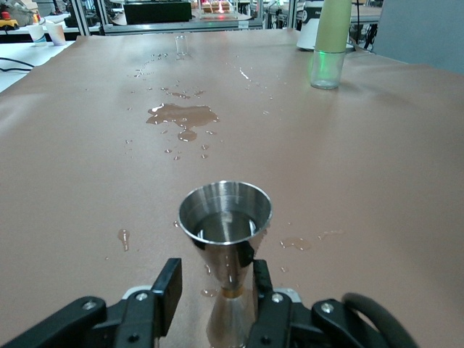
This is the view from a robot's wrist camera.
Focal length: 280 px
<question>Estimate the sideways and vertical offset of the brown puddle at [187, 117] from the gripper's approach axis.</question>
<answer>8.2 centimeters left and 14.3 centimeters up</answer>
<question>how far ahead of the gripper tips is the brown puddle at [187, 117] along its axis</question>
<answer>~39.7 centimeters</answer>
